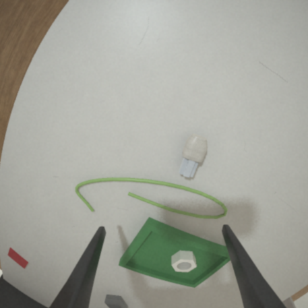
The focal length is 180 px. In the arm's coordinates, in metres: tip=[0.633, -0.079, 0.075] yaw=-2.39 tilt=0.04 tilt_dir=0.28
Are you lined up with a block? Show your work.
Block: pixel (116, 304)
Going straight down, the gripper lands at: (164, 208)
Gap right in the picture ≈ -0.085 m
Gap up in the picture ≈ -0.208 m
Picture right, in the arm's axes = (cos(yaw), sin(yaw)) = (cos(-2.39), sin(-2.39)) = (-0.731, -0.683)
Picture up, in the arm's axes = (-sin(yaw), cos(yaw)) = (0.683, -0.731)
Move = gap right * picture right + gap up * picture up = -0.085 * (-0.731, -0.683) + (-0.208) * (0.683, -0.731) = (-0.080, 0.210) m
Goal = tip + move = (0.633, -0.079) + (-0.080, 0.210) = (0.553, 0.131) m
Length of the move = sqrt((-0.080)^2 + 0.210^2) = 0.225 m
Lined up (within 0.02 m)? 0.225 >= 0.02, so no
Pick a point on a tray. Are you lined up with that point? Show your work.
Tray: pixel (164, 248)
Going straight down, the gripper lands at: (164, 208)
Gap right in the picture ≈ 0.000 m
Gap up in the picture ≈ -0.056 m
Picture right, in the arm's axes = (cos(yaw), sin(yaw)) = (cos(-2.39), sin(-2.39)) = (-0.731, -0.683)
Picture up, in the arm's axes = (-sin(yaw), cos(yaw)) = (0.683, -0.731)
Move = gap right * picture right + gap up * picture up = 0.000 * (-0.731, -0.683) + (-0.056) * (0.683, -0.731) = (-0.038, 0.041) m
Goal = tip + move = (0.633, -0.079) + (-0.038, 0.041) = (0.595, -0.038) m
Length of the move = sqrt((-0.038)^2 + 0.041^2) = 0.056 m
Lined up (within 0.02 m)? 0.056 >= 0.02, so no
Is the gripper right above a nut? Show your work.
Nut: pixel (183, 257)
Going straight down, the gripper lands at: (164, 208)
Gap right in the picture ≈ 0.020 m
Gap up in the picture ≈ -0.060 m
Picture right, in the arm's axes = (cos(yaw), sin(yaw)) = (cos(-2.39), sin(-2.39)) = (-0.731, -0.683)
Picture up, in the arm's axes = (-sin(yaw), cos(yaw)) = (0.683, -0.731)
Move = gap right * picture right + gap up * picture up = 0.020 * (-0.731, -0.683) + (-0.060) * (0.683, -0.731) = (-0.056, 0.030) m
Goal = tip + move = (0.633, -0.079) + (-0.056, 0.030) = (0.577, -0.049) m
Length of the move = sqrt((-0.056)^2 + 0.030^2) = 0.064 m
Lined up (within 0.02 m)? 0.064 >= 0.02, so no
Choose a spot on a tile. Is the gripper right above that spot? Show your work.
Tile: pixel (17, 258)
Going straight down, the gripper lands at: (164, 208)
Gap right in the picture ≈ -0.287 m
Gap up in the picture ≈ -0.155 m
Picture right, in the arm's axes = (cos(yaw), sin(yaw)) = (cos(-2.39), sin(-2.39)) = (-0.731, -0.683)
Picture up, in the arm's axes = (-sin(yaw), cos(yaw)) = (0.683, -0.731)
Move = gap right * picture right + gap up * picture up = -0.287 * (-0.731, -0.683) + (-0.155) * (0.683, -0.731) = (0.104, 0.309) m
Goal = tip + move = (0.633, -0.079) + (0.104, 0.309) = (0.737, 0.230) m
Length of the move = sqrt(0.104^2 + 0.309^2) = 0.326 m
Lined up (within 0.02 m)? 0.326 >= 0.02, so no
